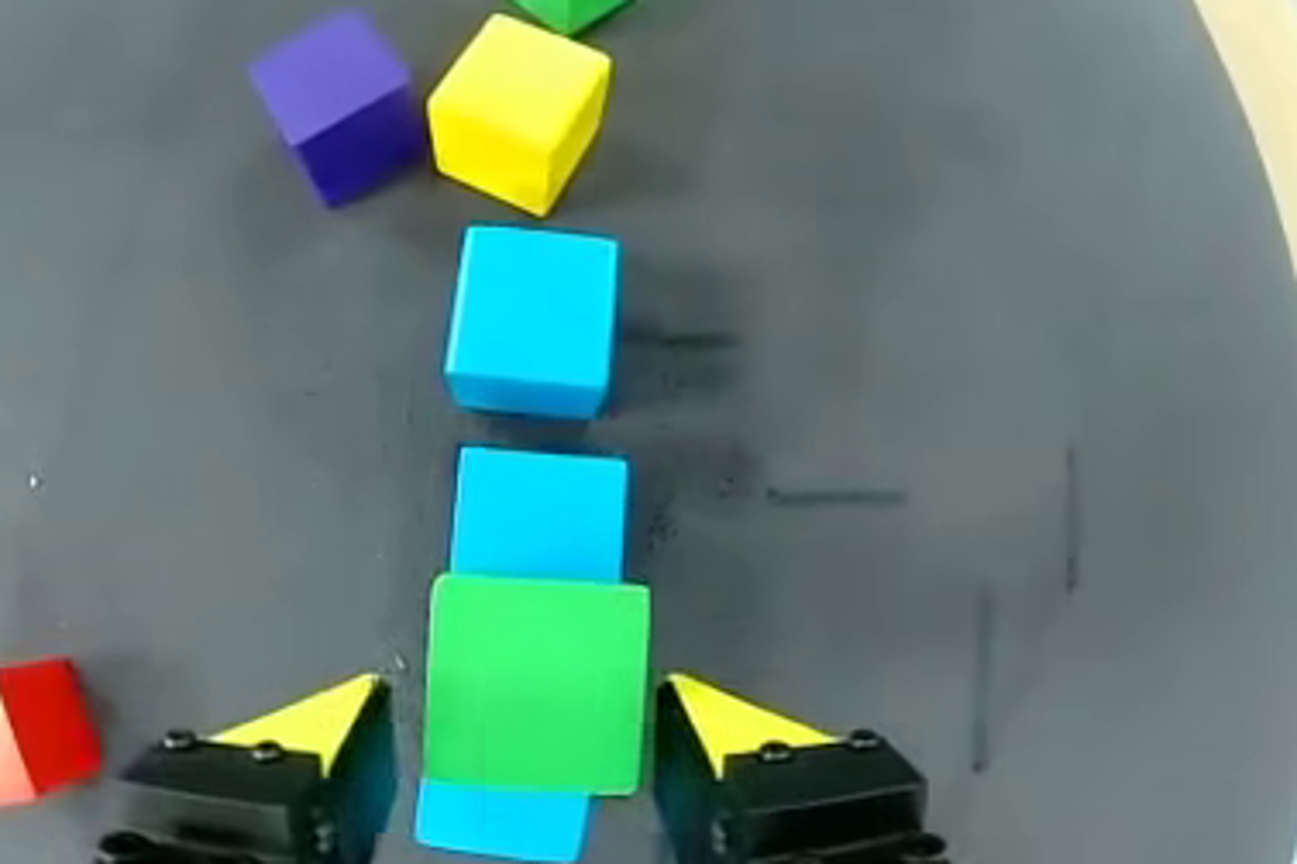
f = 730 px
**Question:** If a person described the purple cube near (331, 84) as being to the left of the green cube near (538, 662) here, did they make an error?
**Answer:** No.

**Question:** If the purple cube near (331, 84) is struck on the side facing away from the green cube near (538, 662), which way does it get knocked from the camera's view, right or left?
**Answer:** Right.

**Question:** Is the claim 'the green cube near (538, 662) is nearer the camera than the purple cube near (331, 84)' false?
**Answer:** No.

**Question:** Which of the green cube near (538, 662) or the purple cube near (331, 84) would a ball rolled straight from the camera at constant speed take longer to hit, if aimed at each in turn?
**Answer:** The purple cube.

